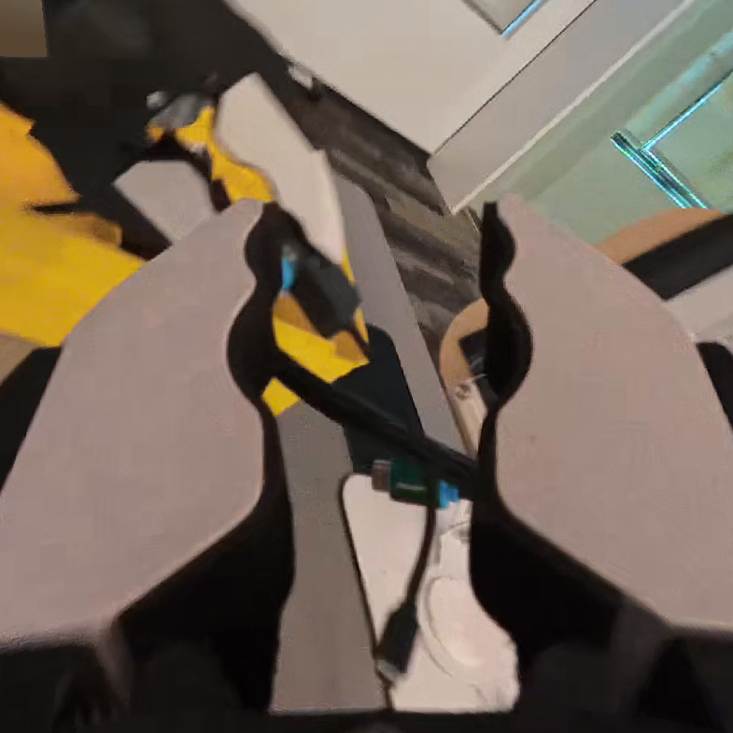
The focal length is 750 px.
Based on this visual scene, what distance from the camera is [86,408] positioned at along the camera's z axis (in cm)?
8.7

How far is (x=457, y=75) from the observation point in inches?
138.37

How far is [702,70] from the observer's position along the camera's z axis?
4.006 metres

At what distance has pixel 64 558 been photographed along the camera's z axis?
0.240 ft

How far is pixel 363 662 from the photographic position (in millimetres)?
522

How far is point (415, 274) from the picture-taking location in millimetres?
2905

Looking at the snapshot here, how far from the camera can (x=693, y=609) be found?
0.068 m

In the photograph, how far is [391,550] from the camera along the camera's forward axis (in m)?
0.599

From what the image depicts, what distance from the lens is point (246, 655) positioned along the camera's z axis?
0.454 meters
